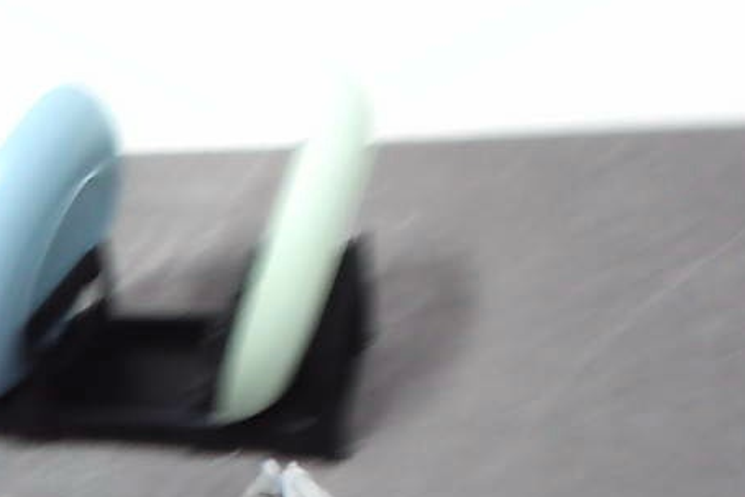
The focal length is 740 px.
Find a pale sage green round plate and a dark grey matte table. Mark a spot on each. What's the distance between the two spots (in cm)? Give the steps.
Pale sage green round plate: at (294, 256), depth ≈ 31.2 cm
Dark grey matte table: at (565, 317), depth ≈ 48.2 cm
Gap in the image plane ≈ 18.0 cm
Depth gap = 48.2 − 31.2 = 17.0 cm
Distance = √(gap in the image plane² + depth gap²) = √(18.0² + 17.0²) = 24.8 cm
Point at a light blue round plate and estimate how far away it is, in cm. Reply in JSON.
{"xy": [9, 250], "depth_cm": 35.4}
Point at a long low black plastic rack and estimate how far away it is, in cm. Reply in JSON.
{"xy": [140, 378], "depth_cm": 48.3}
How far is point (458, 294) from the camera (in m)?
0.521
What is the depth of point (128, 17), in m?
0.782
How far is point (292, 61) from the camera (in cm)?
77.1
